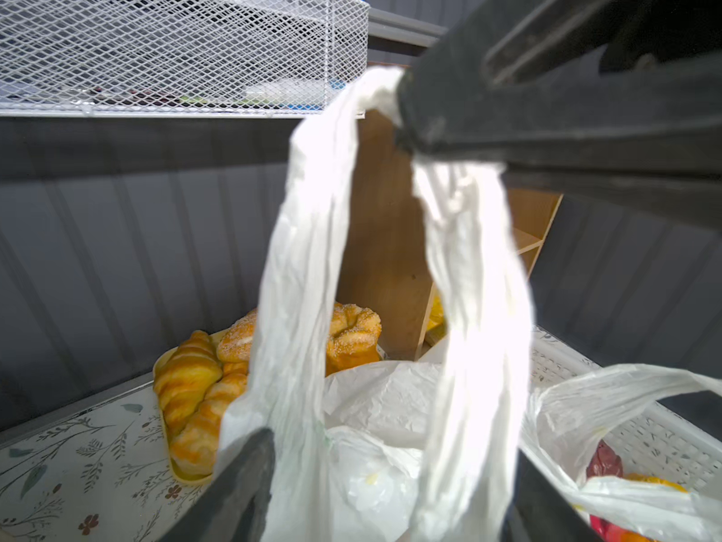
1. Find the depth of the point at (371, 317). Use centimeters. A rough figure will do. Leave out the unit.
46
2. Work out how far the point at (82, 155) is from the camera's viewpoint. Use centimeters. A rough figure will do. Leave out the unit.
35
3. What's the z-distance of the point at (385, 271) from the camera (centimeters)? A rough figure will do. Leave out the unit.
48
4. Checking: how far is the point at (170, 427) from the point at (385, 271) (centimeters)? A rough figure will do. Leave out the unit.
34
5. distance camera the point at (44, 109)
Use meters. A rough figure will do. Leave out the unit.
0.22
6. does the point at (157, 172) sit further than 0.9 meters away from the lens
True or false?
False.
